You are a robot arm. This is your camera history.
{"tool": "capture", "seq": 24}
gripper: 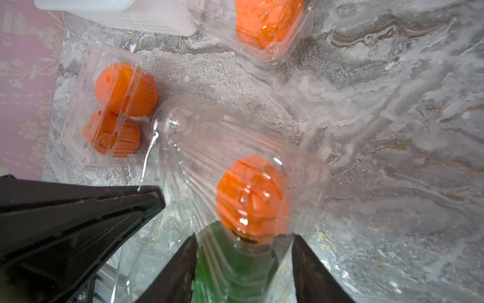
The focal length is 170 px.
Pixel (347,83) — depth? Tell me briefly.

Along the camera's viewing axis, pixel (347,83) is 16.6cm out.

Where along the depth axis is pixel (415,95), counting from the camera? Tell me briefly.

The range from the camera to pixel (415,95) is 14.3cm.

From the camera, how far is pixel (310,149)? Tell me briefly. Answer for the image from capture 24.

Looking through the camera, pixel (310,149) is about 17.6cm away.

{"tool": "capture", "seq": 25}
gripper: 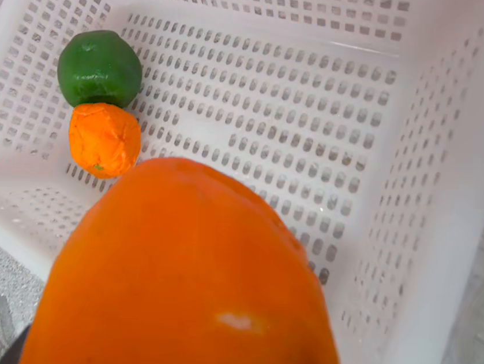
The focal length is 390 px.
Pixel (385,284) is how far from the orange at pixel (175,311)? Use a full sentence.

The estimated distance from pixel (385,284) to the orange at pixel (175,311) is 17.8cm.

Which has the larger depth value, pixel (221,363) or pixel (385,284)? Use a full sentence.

Comparing pixel (385,284) and pixel (221,363), the more distant object is pixel (385,284).

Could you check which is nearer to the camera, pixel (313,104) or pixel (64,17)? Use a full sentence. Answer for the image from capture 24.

In the depth comparison of pixel (313,104) and pixel (64,17), the closer one is pixel (313,104).

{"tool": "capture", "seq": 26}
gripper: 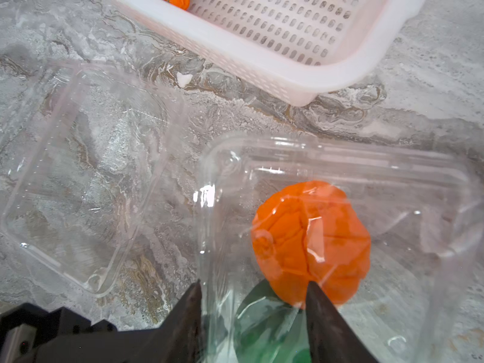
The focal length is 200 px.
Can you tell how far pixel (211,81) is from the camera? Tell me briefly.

Looking through the camera, pixel (211,81) is about 24.0cm away.

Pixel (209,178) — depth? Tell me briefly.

Pixel (209,178) has a depth from the camera of 22.3cm.

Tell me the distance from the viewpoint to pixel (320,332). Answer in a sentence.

The distance from the camera to pixel (320,332) comes out to 7.6cm.

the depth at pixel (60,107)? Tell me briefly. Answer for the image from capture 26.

The scene depth at pixel (60,107) is 27.9cm.

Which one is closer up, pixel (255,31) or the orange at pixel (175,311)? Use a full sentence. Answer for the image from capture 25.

Between pixel (255,31) and the orange at pixel (175,311), the one that comes first in depth is the orange at pixel (175,311).

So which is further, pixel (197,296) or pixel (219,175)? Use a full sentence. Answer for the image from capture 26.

Of the pair pixel (197,296) and pixel (219,175), the one farther out is pixel (219,175).

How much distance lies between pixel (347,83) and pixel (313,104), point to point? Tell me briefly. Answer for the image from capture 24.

The straight-line distance between pixel (347,83) and pixel (313,104) is 3.5cm.

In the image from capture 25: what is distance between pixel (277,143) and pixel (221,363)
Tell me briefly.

From pixel (277,143) to pixel (221,363) it is 26.0cm.

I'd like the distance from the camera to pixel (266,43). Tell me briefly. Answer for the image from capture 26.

The distance from the camera to pixel (266,43) is 22.6cm.

